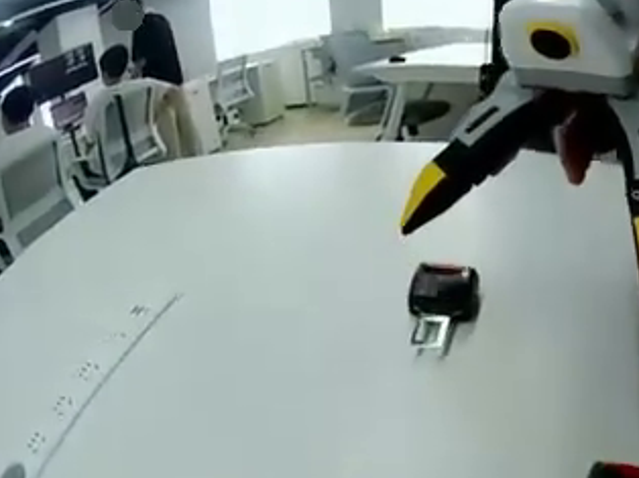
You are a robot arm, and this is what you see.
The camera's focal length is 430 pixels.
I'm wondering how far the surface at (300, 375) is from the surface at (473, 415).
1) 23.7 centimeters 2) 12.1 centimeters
2

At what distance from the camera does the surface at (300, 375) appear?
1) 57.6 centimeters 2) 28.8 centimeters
2

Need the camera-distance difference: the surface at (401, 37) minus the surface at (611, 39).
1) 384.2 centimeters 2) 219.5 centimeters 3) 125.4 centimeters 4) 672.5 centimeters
1

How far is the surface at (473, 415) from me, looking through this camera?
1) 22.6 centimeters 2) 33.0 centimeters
1

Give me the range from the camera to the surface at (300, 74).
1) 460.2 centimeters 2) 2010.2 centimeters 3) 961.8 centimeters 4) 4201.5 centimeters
1

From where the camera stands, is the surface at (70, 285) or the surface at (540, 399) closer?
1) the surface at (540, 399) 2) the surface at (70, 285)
1

